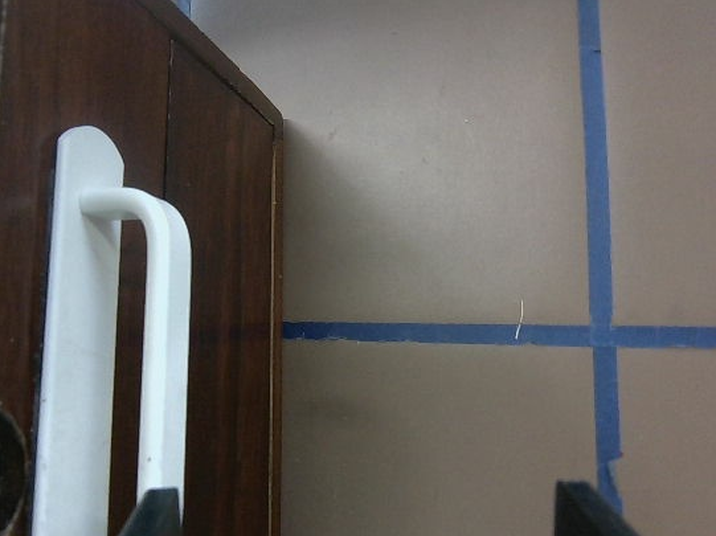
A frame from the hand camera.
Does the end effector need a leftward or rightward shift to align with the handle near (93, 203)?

left

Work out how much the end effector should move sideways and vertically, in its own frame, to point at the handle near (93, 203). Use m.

0.079 m to the left; 0.077 m up

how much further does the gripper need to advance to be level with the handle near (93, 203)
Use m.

0.031 m

